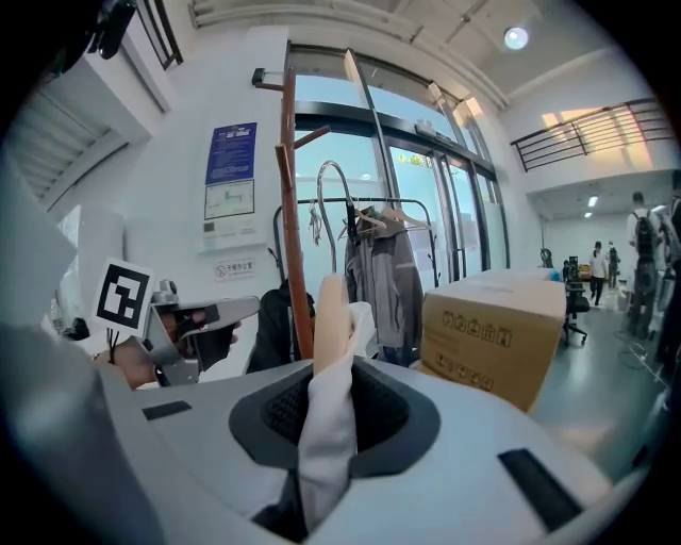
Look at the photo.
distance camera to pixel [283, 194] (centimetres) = 29.4
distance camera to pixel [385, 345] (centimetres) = 96.8
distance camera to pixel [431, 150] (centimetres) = 154.0
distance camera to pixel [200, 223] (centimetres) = 71.7
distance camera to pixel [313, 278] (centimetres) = 120.5
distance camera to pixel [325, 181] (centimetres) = 129.0
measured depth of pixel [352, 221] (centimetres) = 91.1
